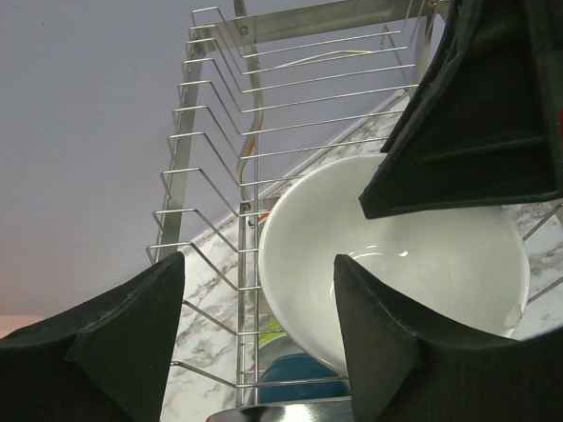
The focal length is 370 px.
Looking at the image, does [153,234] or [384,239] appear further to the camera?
[153,234]

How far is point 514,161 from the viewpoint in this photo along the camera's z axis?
0.144 metres

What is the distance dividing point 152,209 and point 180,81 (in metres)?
0.208

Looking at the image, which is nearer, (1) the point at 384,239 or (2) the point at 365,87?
(1) the point at 384,239

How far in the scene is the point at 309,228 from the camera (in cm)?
20.6

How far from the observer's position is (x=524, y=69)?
0.130 m

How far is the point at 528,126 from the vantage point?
5.38 inches

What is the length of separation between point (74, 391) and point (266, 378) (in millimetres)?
369

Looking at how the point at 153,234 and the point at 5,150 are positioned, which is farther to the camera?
the point at 153,234

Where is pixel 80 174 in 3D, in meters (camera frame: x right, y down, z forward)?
(-0.263, -0.047, 0.482)

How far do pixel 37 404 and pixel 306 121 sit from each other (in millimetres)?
689

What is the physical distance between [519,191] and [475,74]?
4.8 centimetres

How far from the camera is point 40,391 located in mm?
57

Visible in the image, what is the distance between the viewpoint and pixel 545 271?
0.551 m

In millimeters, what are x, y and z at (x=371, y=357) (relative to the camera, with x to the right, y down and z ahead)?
(22, 36, 92)

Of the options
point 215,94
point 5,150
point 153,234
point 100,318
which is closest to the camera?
point 100,318

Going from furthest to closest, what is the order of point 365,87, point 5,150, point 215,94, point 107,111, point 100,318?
1. point 365,87
2. point 215,94
3. point 107,111
4. point 5,150
5. point 100,318

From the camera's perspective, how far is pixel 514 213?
61.3cm

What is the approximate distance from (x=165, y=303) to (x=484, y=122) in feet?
0.438

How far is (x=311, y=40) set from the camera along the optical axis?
599 millimetres

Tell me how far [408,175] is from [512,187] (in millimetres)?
40

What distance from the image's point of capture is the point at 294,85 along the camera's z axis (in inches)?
25.06

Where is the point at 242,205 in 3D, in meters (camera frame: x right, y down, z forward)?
(-0.065, -0.009, 0.620)
